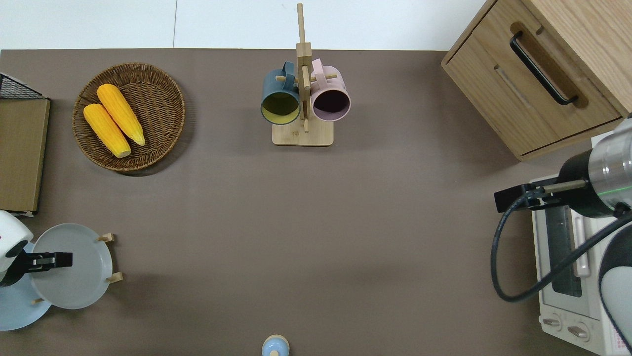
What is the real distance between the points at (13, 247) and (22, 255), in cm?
7.2
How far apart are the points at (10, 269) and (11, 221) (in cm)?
8.2
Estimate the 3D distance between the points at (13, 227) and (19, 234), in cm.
1.4
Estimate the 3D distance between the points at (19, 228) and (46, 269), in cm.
14.6
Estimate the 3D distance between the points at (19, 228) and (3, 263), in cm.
5.4
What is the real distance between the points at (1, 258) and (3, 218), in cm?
6.1
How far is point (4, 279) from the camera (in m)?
0.548
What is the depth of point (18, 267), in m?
0.566
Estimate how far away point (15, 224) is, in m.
0.531
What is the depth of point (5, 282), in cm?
55.4
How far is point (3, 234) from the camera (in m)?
0.520
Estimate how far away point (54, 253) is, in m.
0.614
